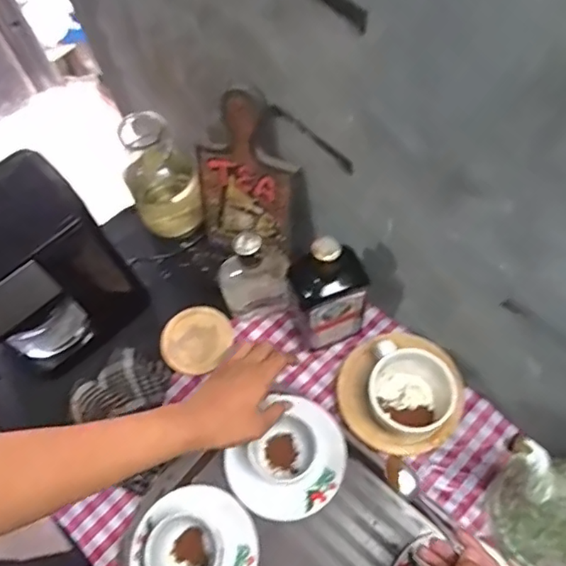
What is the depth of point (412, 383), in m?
0.635
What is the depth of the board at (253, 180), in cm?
72.0
